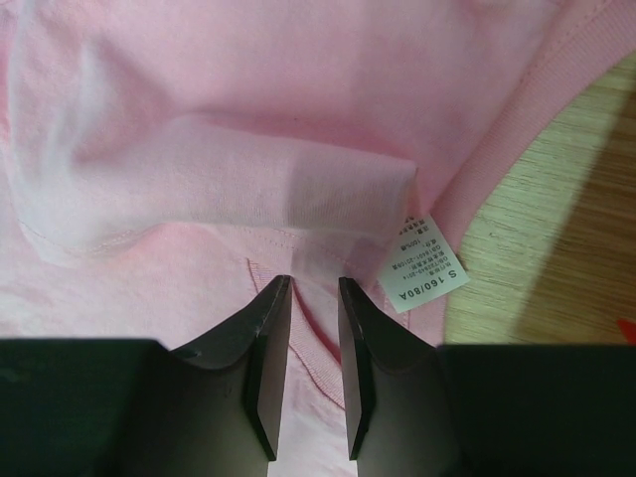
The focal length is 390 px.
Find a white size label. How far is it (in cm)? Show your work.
Position in the image: (422, 270)
Endpoints: (381, 282), (447, 244)
Span in the image = sqrt((447 - 381)**2 + (282 - 244)**2) = 76 px
True span ~ 3.0 cm
Depth = focal length * true span / span in the image = 390 * 3.0 / 76 = 15.4 cm
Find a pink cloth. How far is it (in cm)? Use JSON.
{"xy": [195, 151], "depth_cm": 11.8}
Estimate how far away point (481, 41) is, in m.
0.114
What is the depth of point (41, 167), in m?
0.143
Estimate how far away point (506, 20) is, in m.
0.110
